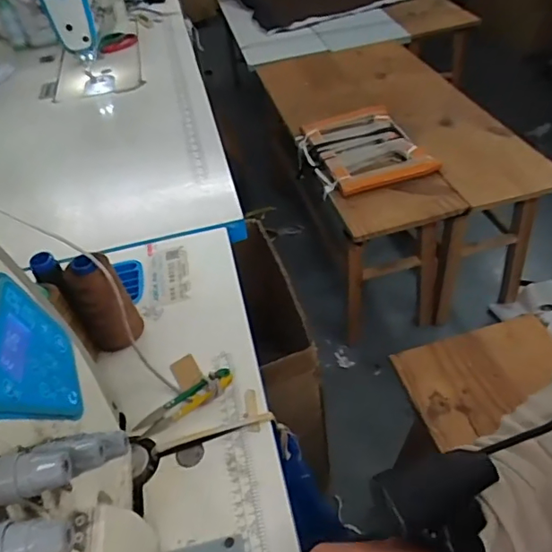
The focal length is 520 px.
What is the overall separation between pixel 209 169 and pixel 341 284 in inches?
31.72

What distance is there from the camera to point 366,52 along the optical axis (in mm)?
1929

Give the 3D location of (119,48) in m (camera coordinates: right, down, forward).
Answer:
(-0.363, -0.528, 1.198)

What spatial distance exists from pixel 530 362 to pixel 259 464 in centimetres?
55.8

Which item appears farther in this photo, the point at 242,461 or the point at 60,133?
the point at 60,133

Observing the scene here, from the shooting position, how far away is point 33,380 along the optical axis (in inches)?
12.45

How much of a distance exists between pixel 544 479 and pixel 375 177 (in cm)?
100.5

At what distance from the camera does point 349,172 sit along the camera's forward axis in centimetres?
126.8

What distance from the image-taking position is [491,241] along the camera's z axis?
138.1 centimetres

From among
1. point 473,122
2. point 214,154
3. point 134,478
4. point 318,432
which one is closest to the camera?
point 134,478

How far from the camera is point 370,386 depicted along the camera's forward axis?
136.6 cm

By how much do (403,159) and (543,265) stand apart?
2.689ft

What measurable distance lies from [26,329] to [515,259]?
139.2cm

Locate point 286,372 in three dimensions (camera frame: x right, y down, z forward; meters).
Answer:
(0.016, 0.147, 0.789)

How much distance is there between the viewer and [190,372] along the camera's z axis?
1.726ft

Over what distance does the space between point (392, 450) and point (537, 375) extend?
51.4 centimetres

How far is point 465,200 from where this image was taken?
1.152 m

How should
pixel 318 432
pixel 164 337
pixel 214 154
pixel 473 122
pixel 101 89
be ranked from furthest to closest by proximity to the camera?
pixel 473 122
pixel 101 89
pixel 318 432
pixel 214 154
pixel 164 337

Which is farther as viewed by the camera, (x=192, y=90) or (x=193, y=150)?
(x=192, y=90)

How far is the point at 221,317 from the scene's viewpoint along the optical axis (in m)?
0.568

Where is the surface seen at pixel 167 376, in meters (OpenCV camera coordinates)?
(-0.110, 0.102, 0.520)

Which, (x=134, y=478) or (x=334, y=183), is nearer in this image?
(x=134, y=478)

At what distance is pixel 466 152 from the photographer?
4.288ft
